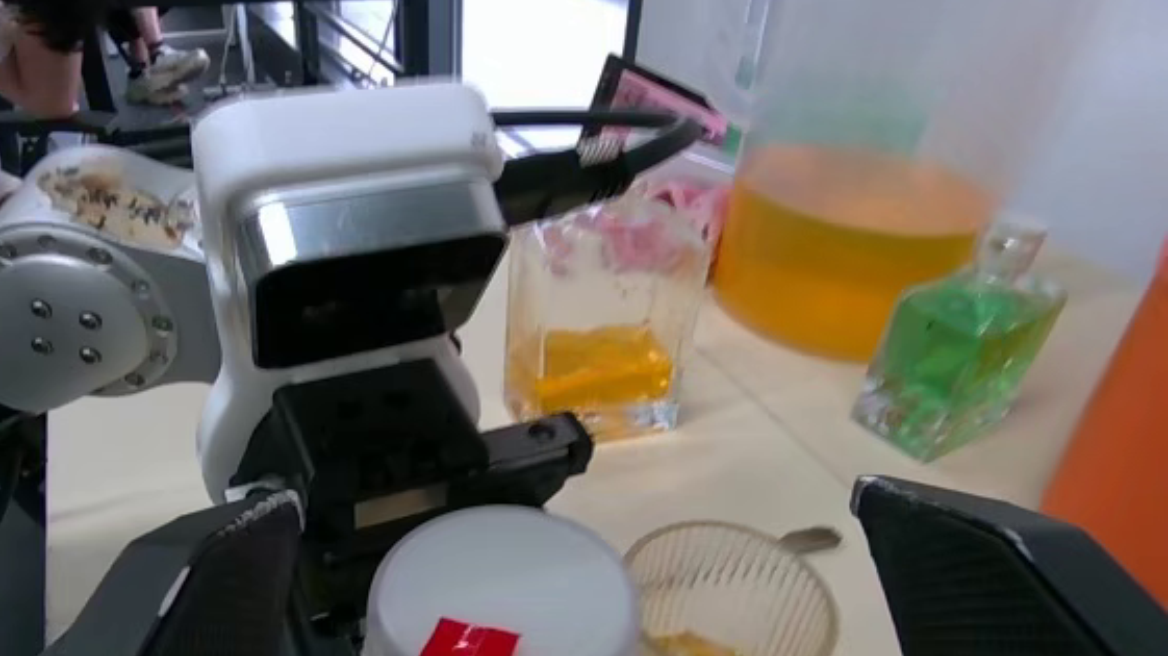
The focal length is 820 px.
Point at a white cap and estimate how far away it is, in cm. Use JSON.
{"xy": [504, 617], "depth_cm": 10.3}
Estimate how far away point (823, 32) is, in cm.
47.5
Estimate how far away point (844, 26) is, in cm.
46.5
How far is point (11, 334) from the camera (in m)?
0.221
